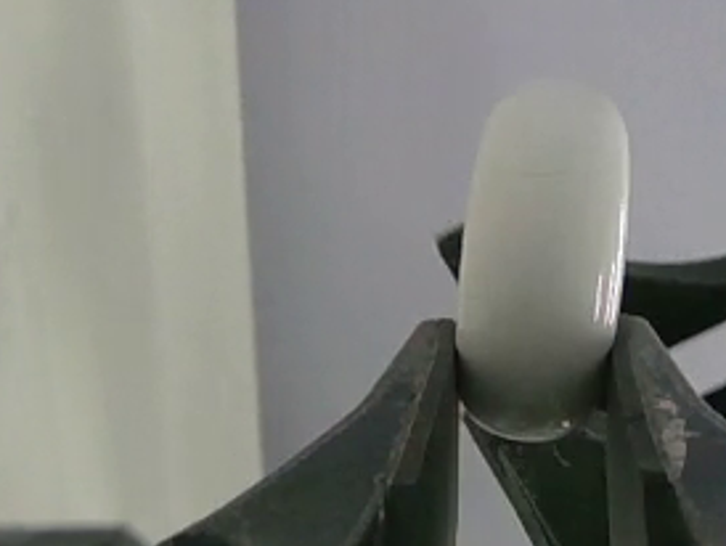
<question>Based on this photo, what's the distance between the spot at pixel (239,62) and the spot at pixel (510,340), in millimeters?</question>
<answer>Just about 659 mm.</answer>
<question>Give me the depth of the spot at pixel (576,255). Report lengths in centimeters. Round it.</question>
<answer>It's about 13 cm away.</answer>
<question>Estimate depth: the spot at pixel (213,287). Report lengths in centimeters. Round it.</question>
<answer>I'd say 64 cm.</answer>
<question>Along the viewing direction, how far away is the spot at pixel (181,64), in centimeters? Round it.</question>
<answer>Depth: 55 cm.</answer>
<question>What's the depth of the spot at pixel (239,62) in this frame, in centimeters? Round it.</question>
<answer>The camera is 76 cm from the spot at pixel (239,62).</answer>
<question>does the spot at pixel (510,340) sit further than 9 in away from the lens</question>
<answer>Nope</answer>
